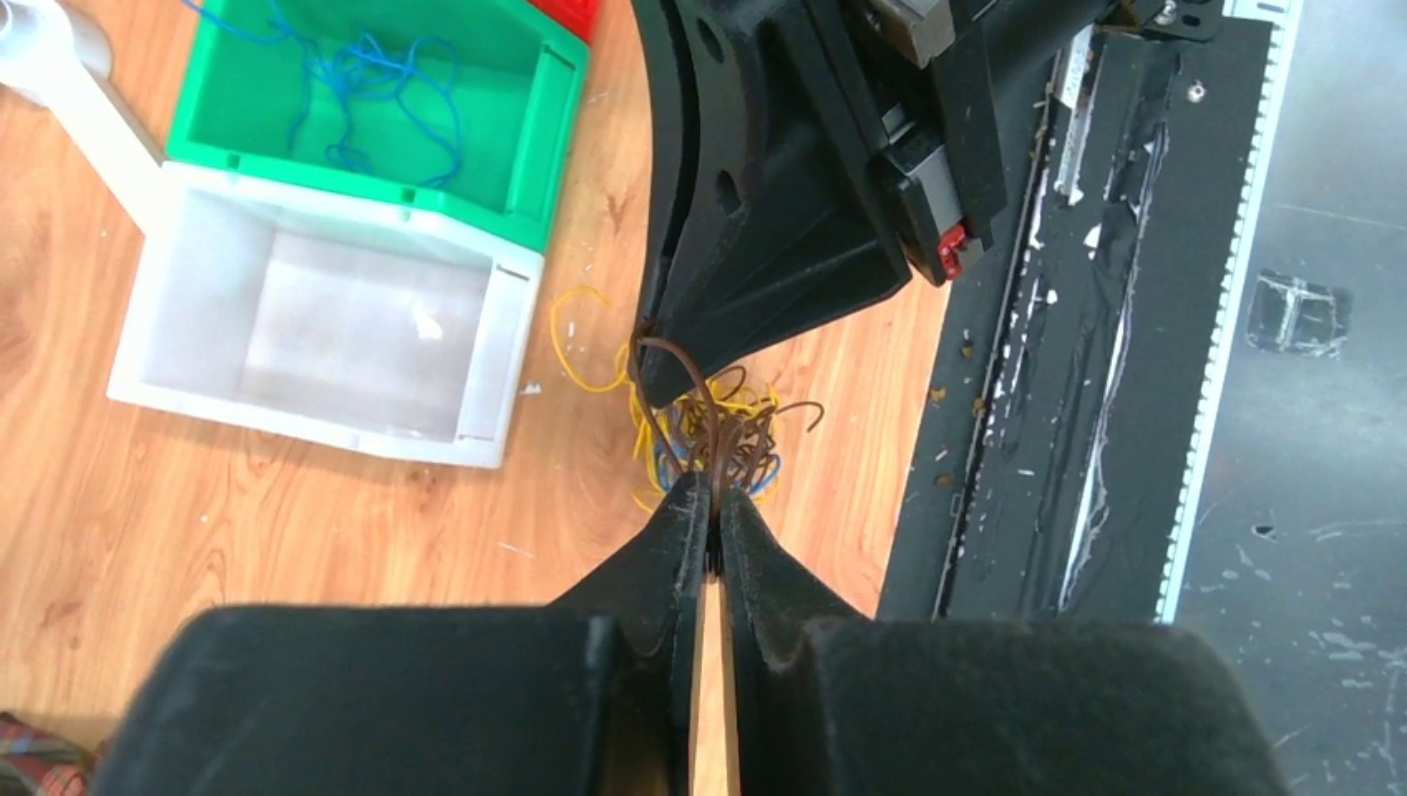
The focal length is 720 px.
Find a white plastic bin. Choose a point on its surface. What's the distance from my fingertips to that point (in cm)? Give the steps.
Where the fingertips would meet: at (712, 494), depth ≈ 14.9 cm
White plastic bin: at (329, 310), depth ≈ 42.1 cm
Ahead = object depth - fingertip depth = 42.1 - 14.9 = 27.2 cm
Right of the fingertips ≈ -22.8 cm
Down from the fingertips ≈ -7.4 cm
Straight-line distance = √(ahead² + right² + down²) = √(27.2² + (-22.8)² + (-7.4)²) = 36.3 cm
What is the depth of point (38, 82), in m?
0.404
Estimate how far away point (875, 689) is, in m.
0.033
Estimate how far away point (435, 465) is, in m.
0.419
